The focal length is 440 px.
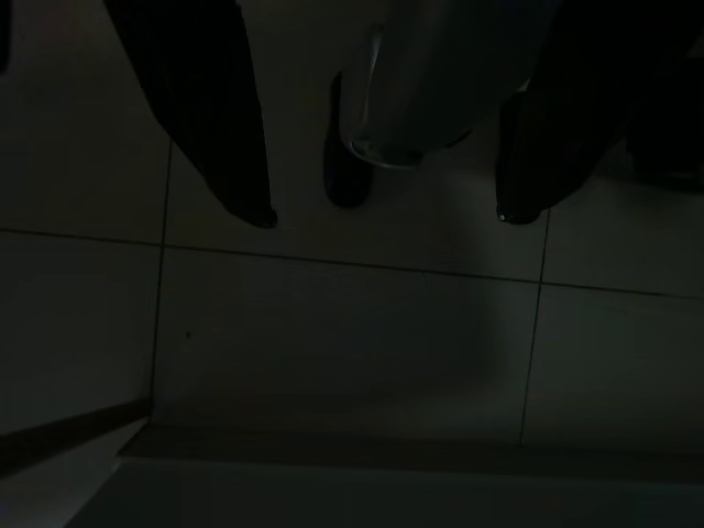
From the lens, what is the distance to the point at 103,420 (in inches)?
21.26

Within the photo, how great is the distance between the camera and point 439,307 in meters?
0.676

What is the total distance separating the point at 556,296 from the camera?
0.697 m

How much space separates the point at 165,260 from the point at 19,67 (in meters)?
0.340

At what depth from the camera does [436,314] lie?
26.63 inches

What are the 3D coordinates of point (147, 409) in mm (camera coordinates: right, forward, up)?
(-301, 635, -203)

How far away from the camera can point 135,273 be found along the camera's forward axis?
2.064 ft

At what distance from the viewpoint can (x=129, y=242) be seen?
62.7 centimetres

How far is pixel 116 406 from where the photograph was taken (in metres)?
0.585

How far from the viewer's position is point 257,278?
0.644m

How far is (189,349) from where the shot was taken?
641 millimetres

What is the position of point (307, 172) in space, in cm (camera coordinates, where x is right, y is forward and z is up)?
(-6.6, 64.0, 14.6)

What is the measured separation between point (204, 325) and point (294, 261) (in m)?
0.163

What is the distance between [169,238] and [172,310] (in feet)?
0.349

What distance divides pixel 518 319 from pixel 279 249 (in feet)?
1.286

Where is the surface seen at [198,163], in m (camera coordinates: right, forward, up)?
(-0.029, 0.083, 0.021)

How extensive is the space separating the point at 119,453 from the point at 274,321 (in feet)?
0.858

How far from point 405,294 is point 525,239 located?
8.27 inches
